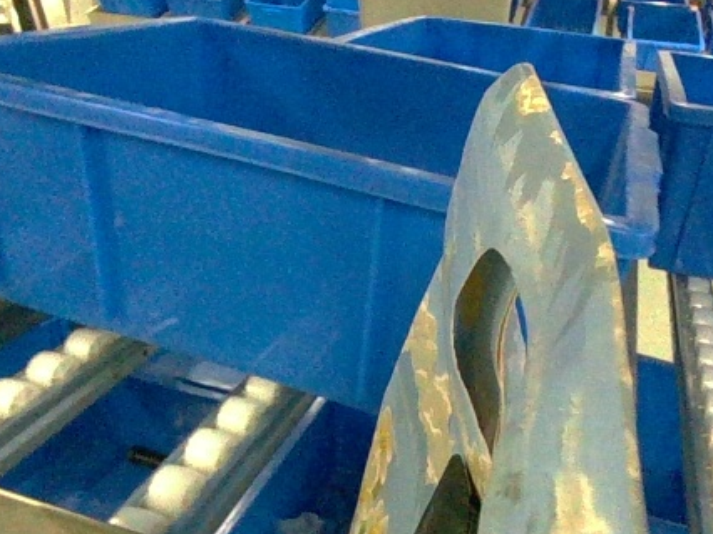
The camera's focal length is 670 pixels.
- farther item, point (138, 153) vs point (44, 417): point (44, 417)
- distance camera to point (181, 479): 38.6cm
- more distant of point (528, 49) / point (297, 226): point (528, 49)
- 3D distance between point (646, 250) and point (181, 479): 28.3cm
